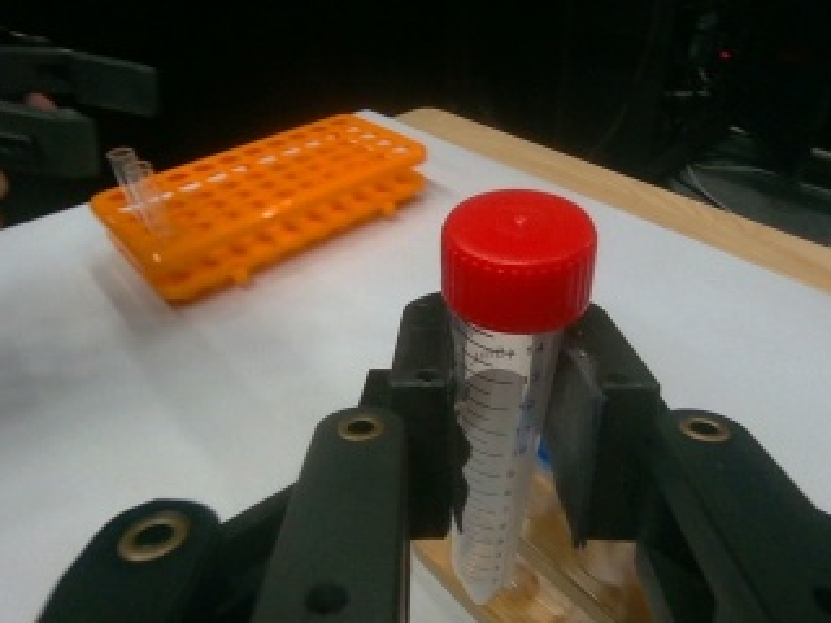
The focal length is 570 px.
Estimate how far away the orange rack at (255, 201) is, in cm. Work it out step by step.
True size ≈ 23.7 cm
Edges: (123, 253), (424, 155)
Apparent size = sqrt((424 - 123)^2 + (253 - 155)^2) = 317 px
Depth = focal length * true size / apparent size = 570 * 23.7 / 317 = 42.6 cm
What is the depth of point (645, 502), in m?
0.074
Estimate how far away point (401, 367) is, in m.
0.079
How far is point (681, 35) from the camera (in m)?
1.661
